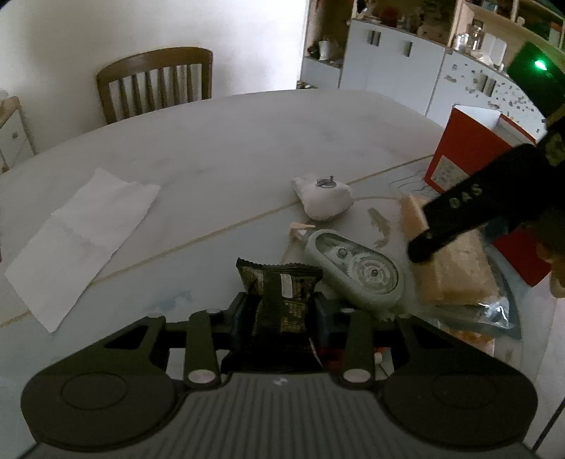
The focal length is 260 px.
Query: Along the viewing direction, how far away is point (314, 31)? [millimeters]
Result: 2349 mm
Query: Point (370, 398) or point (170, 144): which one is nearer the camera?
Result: point (370, 398)
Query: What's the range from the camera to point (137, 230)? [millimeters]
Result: 206 mm
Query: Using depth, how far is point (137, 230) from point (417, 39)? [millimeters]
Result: 2350 mm
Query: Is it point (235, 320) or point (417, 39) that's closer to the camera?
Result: point (235, 320)
